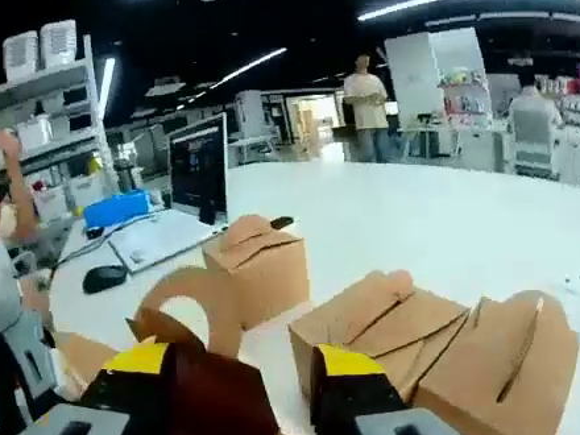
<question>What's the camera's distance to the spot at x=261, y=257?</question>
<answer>Roughly 29.2 cm</answer>
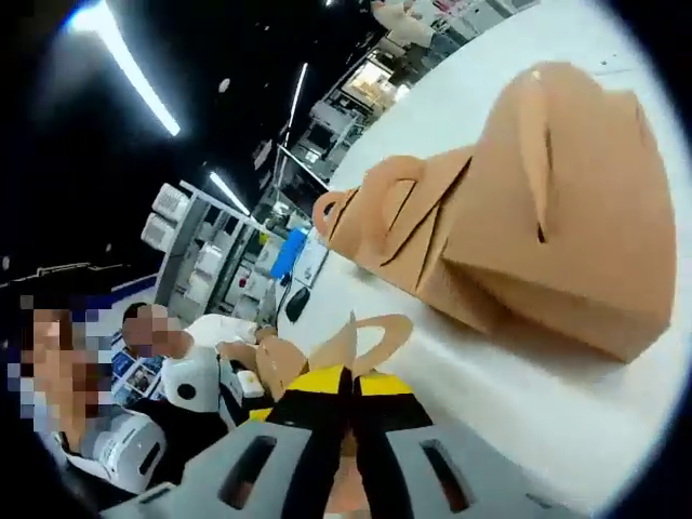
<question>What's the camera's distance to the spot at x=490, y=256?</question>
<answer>Roughly 6.7 cm</answer>
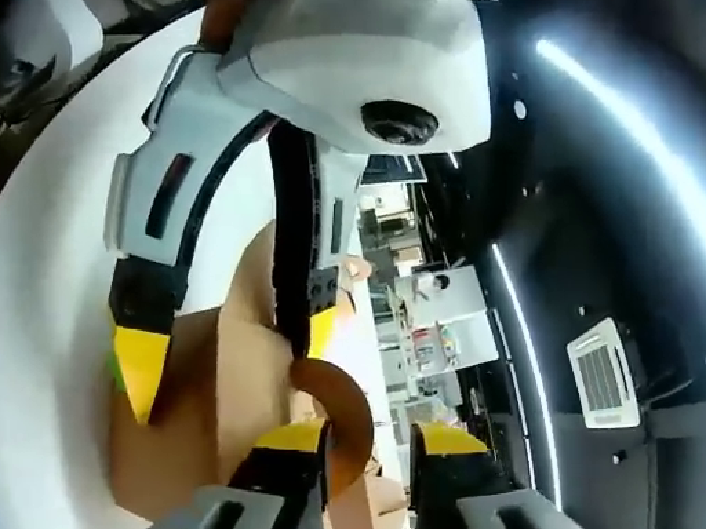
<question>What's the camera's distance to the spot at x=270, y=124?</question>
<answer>Roughly 10.1 cm</answer>
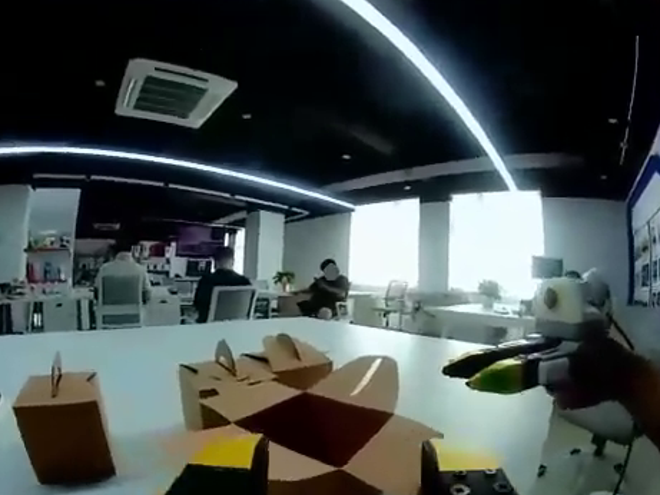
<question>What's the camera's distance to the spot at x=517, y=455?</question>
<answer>Roughly 23.7 cm</answer>
